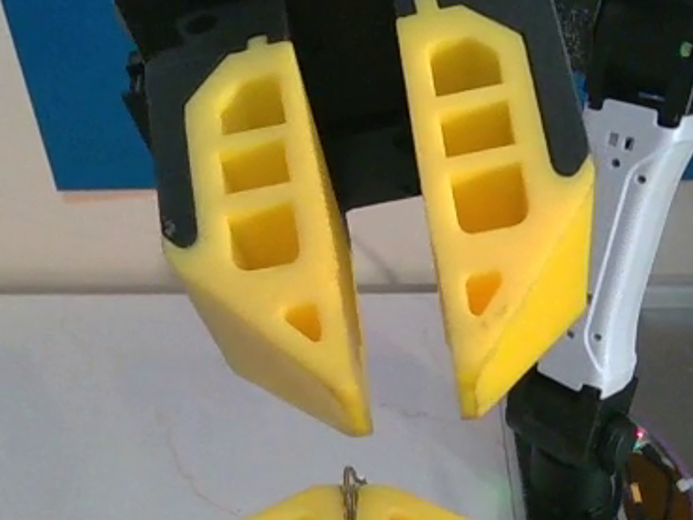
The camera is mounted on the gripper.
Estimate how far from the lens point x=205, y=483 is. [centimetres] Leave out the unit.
65.0
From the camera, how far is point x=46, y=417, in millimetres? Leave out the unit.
730
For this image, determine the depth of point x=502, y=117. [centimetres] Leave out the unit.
11.5
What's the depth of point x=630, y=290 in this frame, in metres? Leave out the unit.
0.485
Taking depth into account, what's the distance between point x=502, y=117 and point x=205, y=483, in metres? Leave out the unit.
0.597
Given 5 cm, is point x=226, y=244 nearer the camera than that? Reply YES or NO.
NO.
